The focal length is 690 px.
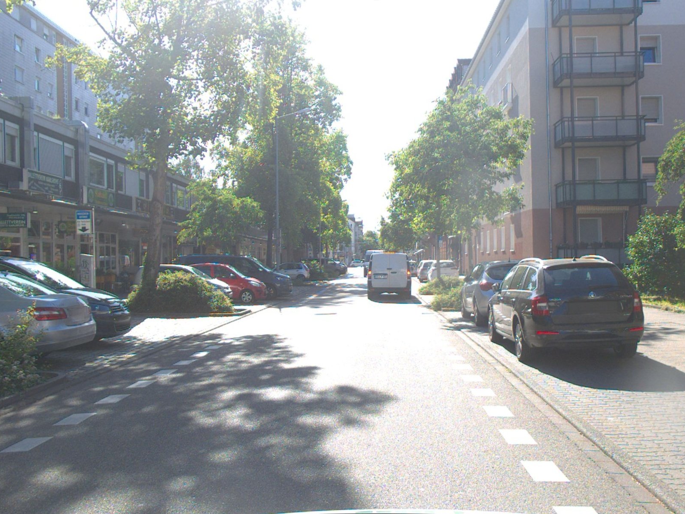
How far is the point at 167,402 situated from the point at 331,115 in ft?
161

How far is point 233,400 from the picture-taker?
309 inches

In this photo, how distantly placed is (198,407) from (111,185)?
1233 inches

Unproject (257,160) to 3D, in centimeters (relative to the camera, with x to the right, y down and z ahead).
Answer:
(-556, -599, 4524)

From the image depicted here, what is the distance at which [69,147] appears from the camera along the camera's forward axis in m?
31.4

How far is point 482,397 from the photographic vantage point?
7.70 m

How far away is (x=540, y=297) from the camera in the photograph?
973 centimetres

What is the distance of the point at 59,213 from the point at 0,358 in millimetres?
21072

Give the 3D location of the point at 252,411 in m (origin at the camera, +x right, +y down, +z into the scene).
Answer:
(-0.94, 1.54, 7.31)

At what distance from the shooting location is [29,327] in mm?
10571

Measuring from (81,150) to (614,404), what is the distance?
29.5m

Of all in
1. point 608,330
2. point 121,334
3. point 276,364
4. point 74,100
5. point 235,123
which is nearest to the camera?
point 608,330

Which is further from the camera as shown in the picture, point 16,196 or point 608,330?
point 16,196

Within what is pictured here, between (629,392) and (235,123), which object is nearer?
(629,392)

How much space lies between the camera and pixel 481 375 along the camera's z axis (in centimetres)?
918

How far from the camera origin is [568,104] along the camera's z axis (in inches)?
1303

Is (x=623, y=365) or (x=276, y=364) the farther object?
(x=276, y=364)

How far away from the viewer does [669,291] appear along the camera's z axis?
2058cm

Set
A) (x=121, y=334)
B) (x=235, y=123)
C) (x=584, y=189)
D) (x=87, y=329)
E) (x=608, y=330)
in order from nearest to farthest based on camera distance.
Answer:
1. (x=608, y=330)
2. (x=87, y=329)
3. (x=121, y=334)
4. (x=235, y=123)
5. (x=584, y=189)

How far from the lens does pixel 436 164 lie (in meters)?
21.4

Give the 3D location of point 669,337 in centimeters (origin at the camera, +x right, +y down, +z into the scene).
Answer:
(582, 136, 1208)

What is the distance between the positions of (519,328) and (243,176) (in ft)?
124

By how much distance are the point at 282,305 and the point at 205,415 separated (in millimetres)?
20282
